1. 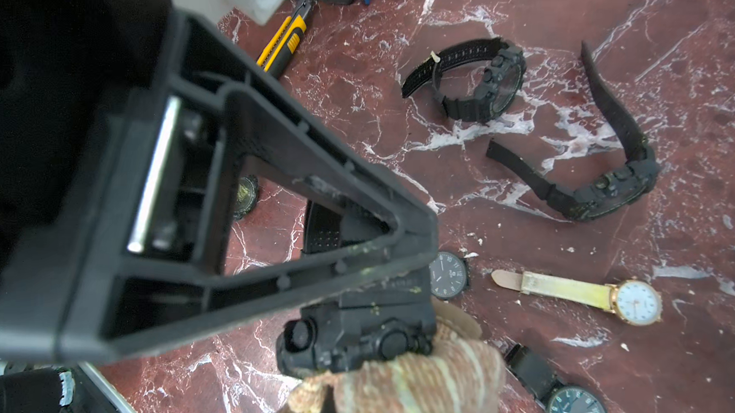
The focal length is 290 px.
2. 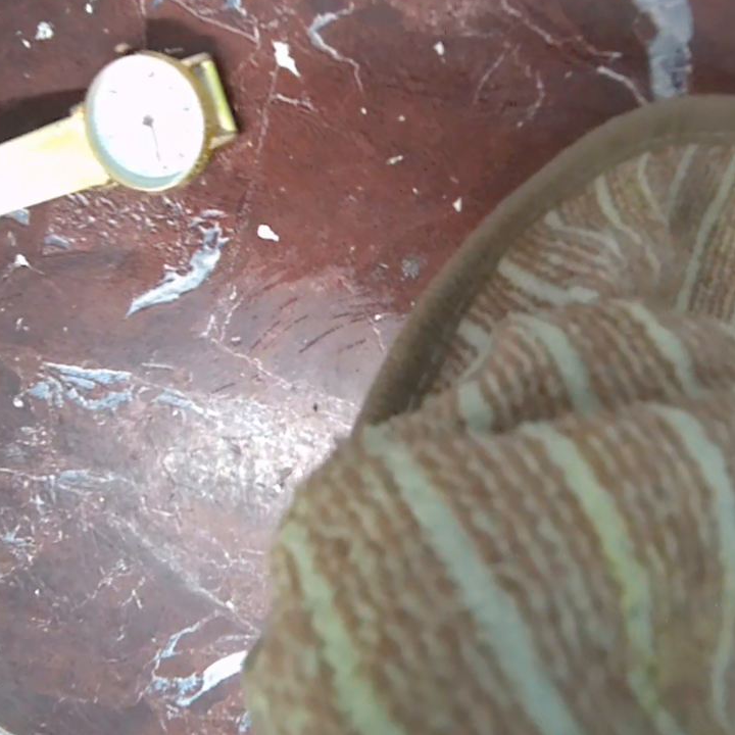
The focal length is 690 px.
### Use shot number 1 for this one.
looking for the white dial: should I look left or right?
right

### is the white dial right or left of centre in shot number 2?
left

